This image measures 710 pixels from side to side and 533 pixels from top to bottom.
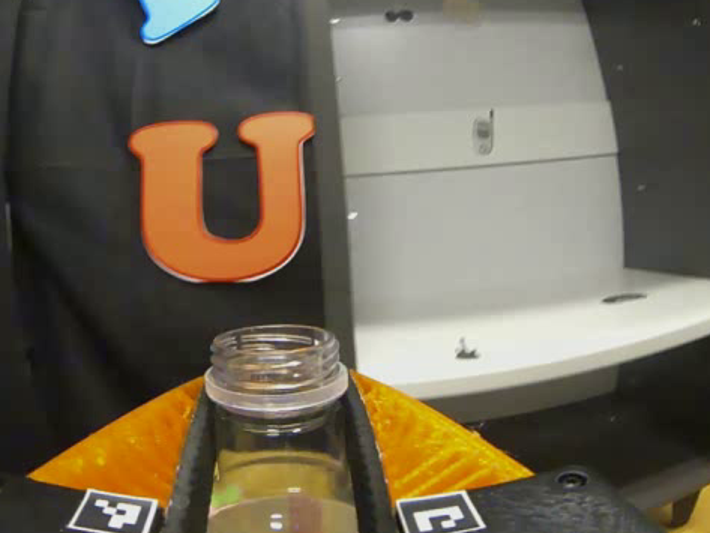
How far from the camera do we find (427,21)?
0.490 meters

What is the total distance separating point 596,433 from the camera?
0.473m

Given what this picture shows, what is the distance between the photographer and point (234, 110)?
68.5 cm

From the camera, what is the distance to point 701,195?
0.373m

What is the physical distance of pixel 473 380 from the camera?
26.8 centimetres

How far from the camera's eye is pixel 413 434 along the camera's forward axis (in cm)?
11.2

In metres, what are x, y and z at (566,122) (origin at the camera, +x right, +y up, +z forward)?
(0.253, 0.176, 0.502)

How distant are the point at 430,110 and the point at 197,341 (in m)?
0.516

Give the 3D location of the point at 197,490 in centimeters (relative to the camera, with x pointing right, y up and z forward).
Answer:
(-2.8, -5.2, 8.3)

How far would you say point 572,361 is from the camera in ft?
0.917

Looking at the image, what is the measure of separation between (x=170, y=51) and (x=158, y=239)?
1.191 ft

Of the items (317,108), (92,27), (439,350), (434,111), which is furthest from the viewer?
(92,27)

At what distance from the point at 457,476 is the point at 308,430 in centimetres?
3.9

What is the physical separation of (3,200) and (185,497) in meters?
0.811

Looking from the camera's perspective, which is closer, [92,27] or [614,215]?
[614,215]

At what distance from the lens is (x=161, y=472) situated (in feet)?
0.295

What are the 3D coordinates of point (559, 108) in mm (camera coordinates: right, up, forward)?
(246, 194, 500)

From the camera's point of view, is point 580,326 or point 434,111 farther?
point 434,111

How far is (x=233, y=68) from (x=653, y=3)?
2.029ft

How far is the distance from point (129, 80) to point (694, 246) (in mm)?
848

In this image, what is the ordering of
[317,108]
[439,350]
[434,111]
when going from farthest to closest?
1. [434,111]
2. [439,350]
3. [317,108]

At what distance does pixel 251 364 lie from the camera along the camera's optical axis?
11.5 cm

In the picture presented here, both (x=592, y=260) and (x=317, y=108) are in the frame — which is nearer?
(x=317, y=108)
